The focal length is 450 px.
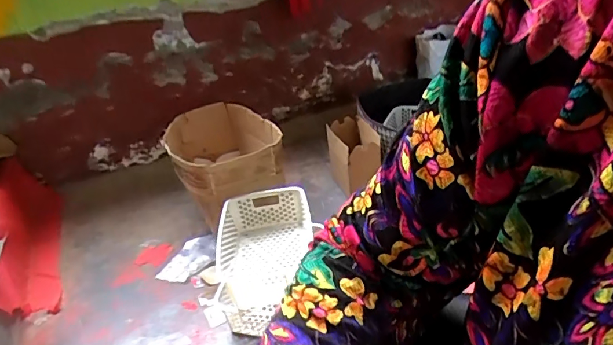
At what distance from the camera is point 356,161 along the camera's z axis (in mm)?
1314

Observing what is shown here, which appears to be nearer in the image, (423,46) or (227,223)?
(227,223)

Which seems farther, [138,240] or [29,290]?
[138,240]

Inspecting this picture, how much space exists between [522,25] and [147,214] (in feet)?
4.521

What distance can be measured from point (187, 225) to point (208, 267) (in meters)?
0.240

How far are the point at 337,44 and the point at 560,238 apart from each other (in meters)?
1.680

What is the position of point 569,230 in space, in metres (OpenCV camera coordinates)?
(0.116, 0.025, 0.197)

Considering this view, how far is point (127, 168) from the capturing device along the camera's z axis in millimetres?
1784

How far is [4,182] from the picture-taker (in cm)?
145.6

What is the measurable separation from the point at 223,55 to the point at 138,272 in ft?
3.108

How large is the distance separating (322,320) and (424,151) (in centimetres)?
13.5

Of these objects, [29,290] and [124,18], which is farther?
[124,18]

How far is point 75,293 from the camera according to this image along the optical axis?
1166 millimetres

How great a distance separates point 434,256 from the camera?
289mm

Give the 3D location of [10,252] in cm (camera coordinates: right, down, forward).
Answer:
(-79.1, 21.3, 119.7)

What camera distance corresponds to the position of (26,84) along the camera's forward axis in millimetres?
1611

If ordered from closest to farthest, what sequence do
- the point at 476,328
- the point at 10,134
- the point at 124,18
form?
1. the point at 476,328
2. the point at 10,134
3. the point at 124,18

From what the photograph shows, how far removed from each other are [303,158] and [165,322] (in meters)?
0.854

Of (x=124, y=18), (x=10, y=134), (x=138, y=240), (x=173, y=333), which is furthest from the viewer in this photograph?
(x=124, y=18)

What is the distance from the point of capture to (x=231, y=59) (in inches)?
70.29

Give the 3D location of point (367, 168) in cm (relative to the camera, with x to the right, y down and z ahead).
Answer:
(18.5, -1.3, 135.4)

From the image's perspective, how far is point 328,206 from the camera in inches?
53.31

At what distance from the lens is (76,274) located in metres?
1.231
